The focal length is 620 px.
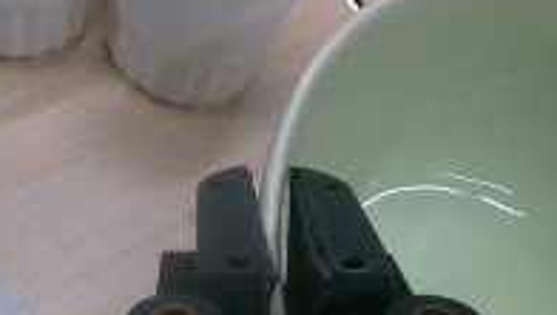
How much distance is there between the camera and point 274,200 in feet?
0.324

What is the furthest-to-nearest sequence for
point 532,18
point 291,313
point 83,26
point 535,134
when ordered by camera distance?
1. point 83,26
2. point 535,134
3. point 532,18
4. point 291,313

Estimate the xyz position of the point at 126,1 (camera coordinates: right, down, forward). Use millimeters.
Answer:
(-51, -52, 204)

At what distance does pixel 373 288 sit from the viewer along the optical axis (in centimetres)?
7.7

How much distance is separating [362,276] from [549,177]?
133 mm

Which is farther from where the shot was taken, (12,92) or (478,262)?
(12,92)

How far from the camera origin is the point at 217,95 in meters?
0.234

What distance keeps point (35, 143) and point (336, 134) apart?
108 millimetres

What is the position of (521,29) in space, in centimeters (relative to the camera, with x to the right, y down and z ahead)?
(6.3, -3.3, 17.0)

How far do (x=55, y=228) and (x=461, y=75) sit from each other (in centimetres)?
13.2

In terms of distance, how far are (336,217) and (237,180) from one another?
2.4cm

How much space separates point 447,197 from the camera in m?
0.191

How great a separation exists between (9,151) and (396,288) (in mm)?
164

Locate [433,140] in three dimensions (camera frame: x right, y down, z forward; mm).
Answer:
(44, -5, 186)

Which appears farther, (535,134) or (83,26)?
(83,26)

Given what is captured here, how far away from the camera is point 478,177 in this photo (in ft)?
0.632

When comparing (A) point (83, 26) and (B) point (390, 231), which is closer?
(B) point (390, 231)

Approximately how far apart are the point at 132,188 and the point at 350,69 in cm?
10.1

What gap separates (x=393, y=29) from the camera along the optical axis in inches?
5.92

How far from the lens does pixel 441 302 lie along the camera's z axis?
7.6cm

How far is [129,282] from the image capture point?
19.5 centimetres

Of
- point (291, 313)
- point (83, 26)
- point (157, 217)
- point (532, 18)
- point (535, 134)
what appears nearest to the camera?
point (291, 313)

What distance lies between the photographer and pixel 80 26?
0.227 m
